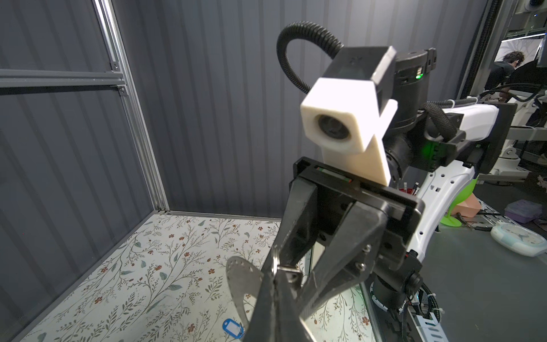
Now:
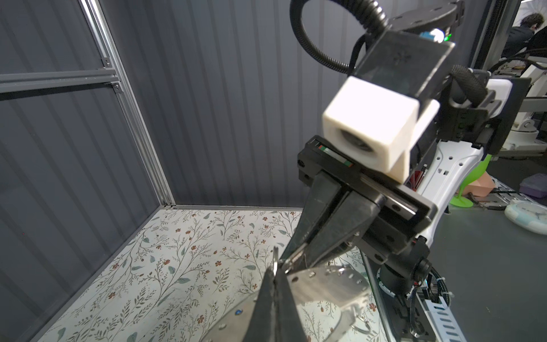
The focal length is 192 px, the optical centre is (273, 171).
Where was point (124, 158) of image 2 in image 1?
[123, 159]
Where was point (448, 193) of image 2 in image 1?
[440, 209]
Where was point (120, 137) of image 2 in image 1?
[120, 139]
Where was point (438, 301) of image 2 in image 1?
[429, 317]
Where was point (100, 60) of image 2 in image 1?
[109, 64]
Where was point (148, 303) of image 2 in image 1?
[136, 309]
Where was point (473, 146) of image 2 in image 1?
[464, 165]
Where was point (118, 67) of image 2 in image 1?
[126, 71]
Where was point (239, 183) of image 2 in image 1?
[235, 192]
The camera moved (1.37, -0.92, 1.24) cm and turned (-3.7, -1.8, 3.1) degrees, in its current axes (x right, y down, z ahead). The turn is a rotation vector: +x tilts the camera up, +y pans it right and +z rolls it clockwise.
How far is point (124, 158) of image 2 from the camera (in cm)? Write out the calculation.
Same point in image 1: (123, 159)
Lens distortion: small
Corrected for the turn = (123, 159) rotated by (3.7, 1.8, -3.1) degrees = (131, 155)
Disparity in x = 131 - 124 = 7 px, too small to triangulate
Depth by eye ≈ 64.1 cm
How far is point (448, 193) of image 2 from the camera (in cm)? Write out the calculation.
Same point in image 1: (440, 209)
Lens distortion: small
Corrected for the turn = (440, 209) rotated by (3.7, 1.8, -3.1) degrees = (451, 188)
Disparity in y = 188 - 193 = -5 px, too small to triangulate
Depth by eye ≈ 33.7 cm
